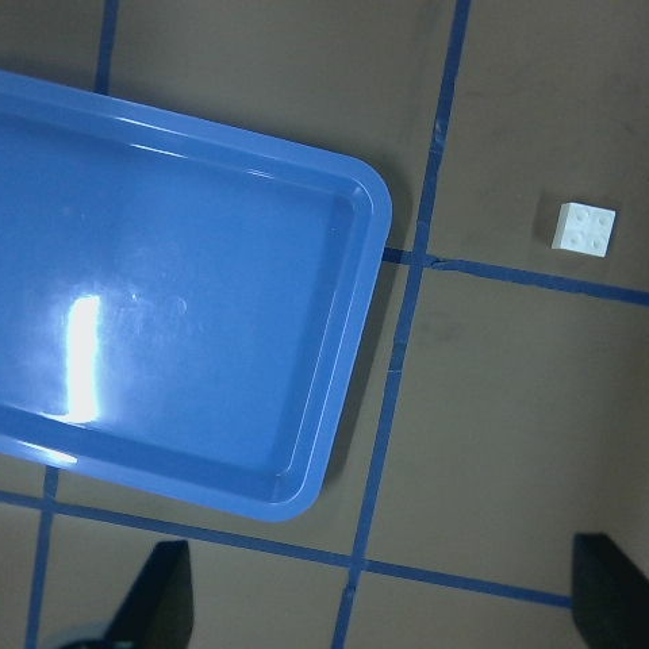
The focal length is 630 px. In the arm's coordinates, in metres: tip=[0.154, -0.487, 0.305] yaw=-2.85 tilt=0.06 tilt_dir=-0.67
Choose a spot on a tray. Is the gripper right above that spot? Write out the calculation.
Tray: at (137, 283)
Where the gripper would land: (362, 373)
Gap right in the image ≈ -0.166 m
Gap up in the image ≈ 0.072 m
Image right, in the arm's axes = (cos(yaw), sin(yaw)) = (cos(-2.85), sin(-2.85)) = (-0.958, -0.287)
Image up, in the arm's axes = (-sin(yaw), cos(yaw)) = (0.287, -0.958)
Move = gap right × image right + gap up × image up = -0.166 × (-0.958, -0.287) + 0.072 × (0.287, -0.958) = (0.180, -0.021) m
New position = tip + move = (0.154, -0.487) + (0.180, -0.021) = (0.334, -0.508) m
Distance to move = √(0.180² + (-0.021)²) = 0.181 m
Lined up (within 0.02 m)? 0.181 ≥ 0.02, so no
